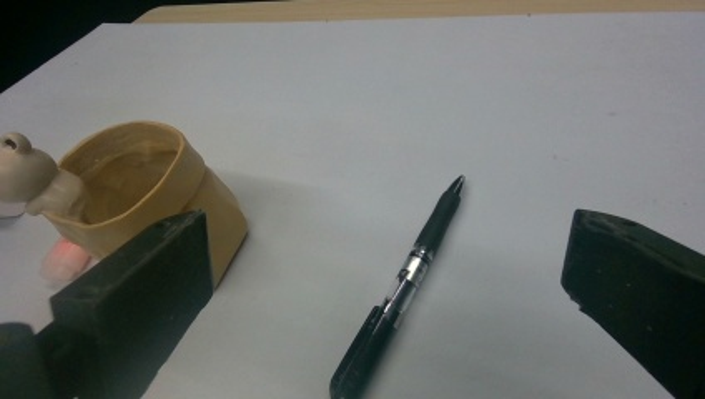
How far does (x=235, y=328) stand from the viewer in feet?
0.614

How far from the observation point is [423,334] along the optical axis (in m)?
0.164

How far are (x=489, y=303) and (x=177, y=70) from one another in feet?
1.280

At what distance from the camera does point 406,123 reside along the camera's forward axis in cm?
25.7

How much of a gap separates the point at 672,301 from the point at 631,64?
250 mm

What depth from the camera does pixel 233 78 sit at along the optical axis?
1.160 ft

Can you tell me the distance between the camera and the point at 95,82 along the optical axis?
422mm

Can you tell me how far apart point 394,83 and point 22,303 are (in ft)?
0.980

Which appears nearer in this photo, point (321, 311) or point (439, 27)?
point (321, 311)

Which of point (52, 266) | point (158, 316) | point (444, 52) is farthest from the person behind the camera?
point (444, 52)

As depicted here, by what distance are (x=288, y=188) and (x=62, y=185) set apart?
120mm

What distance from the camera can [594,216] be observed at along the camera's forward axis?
7.8cm

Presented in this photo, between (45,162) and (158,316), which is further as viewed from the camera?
(45,162)

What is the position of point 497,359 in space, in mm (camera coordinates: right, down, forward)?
(62, 68, 151)

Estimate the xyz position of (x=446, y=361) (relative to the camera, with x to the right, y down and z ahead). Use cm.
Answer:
(4.1, 7.0, 15.5)

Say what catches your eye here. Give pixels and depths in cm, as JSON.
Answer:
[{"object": "pen", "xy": [404, 290], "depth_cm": 17.2}]

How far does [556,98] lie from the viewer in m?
0.239

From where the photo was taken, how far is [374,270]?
7.51 inches
